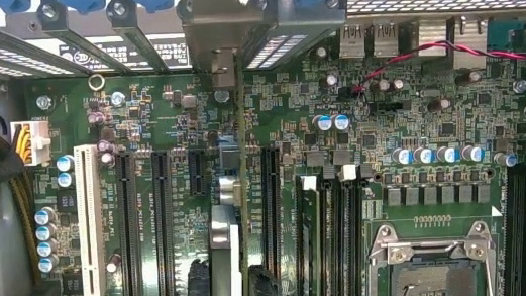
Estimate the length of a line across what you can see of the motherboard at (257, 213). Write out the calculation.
Real span ≈ 27.2 cm
Endpoints: (38, 232), (508, 192)
Apparent span = √((508 − 38)² + (232 − 192)²) = 472 px
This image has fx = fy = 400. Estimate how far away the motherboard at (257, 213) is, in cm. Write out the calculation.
Distance = focal length × real span ÷ apparent span = 400 × 27.2 ÷ 472 = 23.1 cm
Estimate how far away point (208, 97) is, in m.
0.224
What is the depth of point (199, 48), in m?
0.153
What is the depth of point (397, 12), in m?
0.187
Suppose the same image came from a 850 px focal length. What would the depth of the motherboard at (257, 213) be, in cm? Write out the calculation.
Distance = focal length × real span ÷ apparent span = 850 × 27.2 ÷ 472 = 49.0 cm
